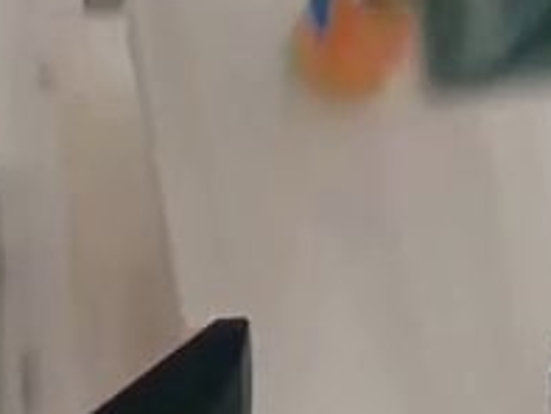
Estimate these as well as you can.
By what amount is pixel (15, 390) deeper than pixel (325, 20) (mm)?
Around 112 millimetres, I think.
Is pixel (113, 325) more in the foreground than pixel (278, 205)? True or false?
False.
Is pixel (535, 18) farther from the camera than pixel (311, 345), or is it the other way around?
Pixel (311, 345) is the more distant one.
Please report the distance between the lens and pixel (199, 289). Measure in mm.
Around 349 millimetres.
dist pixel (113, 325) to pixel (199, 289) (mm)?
Around 151 millimetres, point to point.
